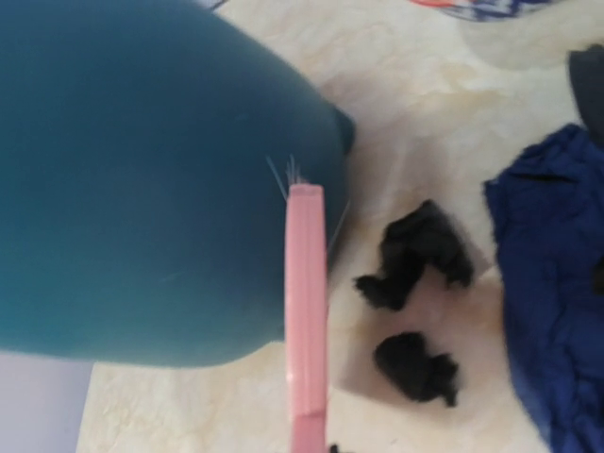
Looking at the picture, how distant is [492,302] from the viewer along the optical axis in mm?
195

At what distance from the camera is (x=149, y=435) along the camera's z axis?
1.279ft

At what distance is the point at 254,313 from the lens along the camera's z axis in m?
0.235

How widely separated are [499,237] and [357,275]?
8.6cm

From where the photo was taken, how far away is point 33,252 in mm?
161

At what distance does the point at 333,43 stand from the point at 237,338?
0.227 m

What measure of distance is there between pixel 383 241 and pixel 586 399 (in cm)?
11.6

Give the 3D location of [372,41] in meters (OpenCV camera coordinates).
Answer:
(0.051, -0.125, 0.311)

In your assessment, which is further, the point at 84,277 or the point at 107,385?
the point at 107,385

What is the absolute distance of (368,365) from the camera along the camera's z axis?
0.235 metres

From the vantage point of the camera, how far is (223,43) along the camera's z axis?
0.210 metres

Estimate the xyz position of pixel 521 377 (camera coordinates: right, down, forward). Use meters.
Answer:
(0.083, 0.056, 0.165)

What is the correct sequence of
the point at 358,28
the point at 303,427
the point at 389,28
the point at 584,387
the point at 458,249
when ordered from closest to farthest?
the point at 303,427 → the point at 584,387 → the point at 458,249 → the point at 389,28 → the point at 358,28

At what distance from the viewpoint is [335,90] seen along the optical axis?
327 mm

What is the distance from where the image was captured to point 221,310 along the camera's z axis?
0.222m

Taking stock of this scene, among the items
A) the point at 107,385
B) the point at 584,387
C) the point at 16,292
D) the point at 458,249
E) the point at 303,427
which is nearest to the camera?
the point at 303,427

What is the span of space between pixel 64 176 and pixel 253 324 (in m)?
0.121

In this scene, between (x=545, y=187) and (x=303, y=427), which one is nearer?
(x=303, y=427)

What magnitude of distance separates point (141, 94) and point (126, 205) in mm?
42

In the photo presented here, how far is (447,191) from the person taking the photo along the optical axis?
0.230 m

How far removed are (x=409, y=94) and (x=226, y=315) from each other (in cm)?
16.1

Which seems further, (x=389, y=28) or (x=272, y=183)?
(x=389, y=28)

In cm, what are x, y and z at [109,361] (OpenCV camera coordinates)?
(-9.6, 6.9, 23.2)
